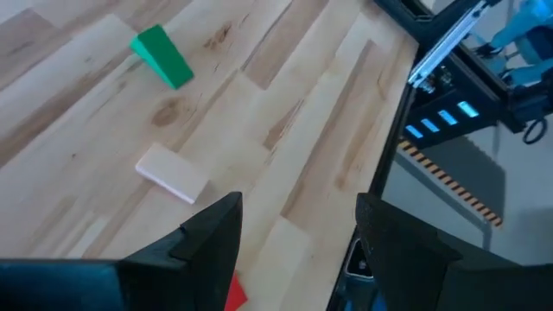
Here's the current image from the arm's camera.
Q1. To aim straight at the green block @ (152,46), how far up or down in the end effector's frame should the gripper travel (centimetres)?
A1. 6.6 cm up

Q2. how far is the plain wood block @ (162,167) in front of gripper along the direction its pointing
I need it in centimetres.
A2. 13.9 cm

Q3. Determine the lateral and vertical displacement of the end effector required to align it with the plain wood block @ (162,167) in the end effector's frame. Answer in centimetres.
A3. 11.6 cm to the left and 3.9 cm down

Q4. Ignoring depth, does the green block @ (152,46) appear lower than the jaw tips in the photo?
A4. Nope

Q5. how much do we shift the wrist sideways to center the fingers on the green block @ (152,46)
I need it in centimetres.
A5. 13.6 cm to the left

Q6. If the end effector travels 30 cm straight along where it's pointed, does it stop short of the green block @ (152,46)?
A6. Nope

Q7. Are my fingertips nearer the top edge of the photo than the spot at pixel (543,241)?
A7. Yep

